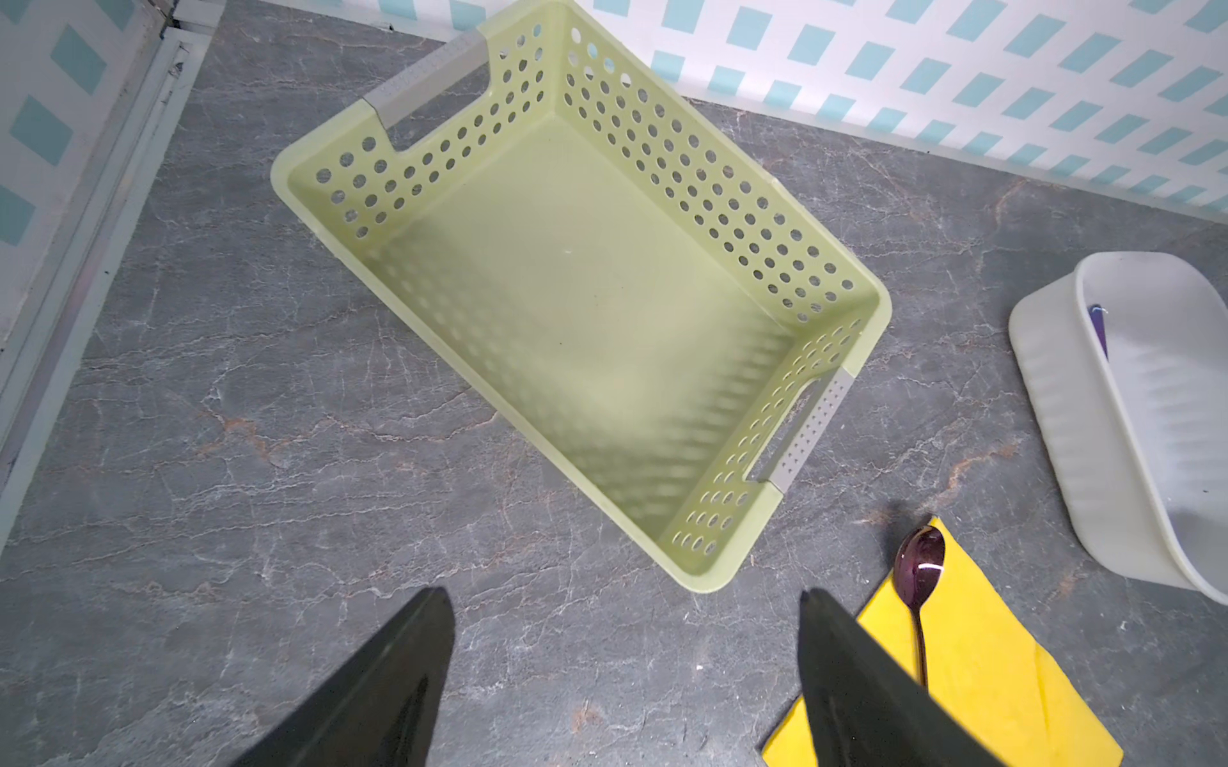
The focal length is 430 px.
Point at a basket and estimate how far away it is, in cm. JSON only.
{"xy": [607, 267], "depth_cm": 32.2}
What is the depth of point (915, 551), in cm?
29.4
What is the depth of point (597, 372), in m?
0.299
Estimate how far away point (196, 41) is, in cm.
32.5
